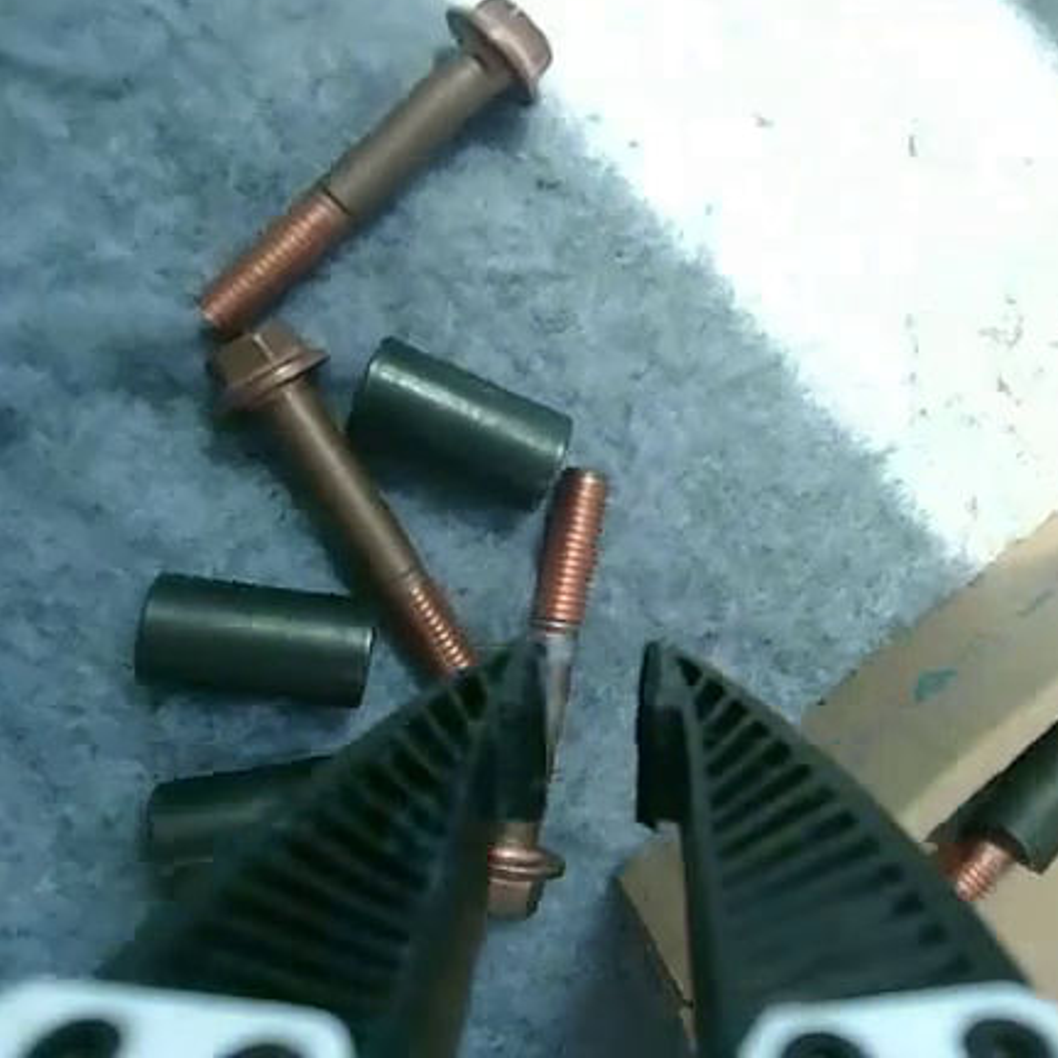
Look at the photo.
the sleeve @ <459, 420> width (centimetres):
2
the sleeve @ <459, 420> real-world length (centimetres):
3
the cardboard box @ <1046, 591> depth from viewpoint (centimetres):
19
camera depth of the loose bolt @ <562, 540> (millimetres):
191
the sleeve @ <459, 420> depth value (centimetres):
18
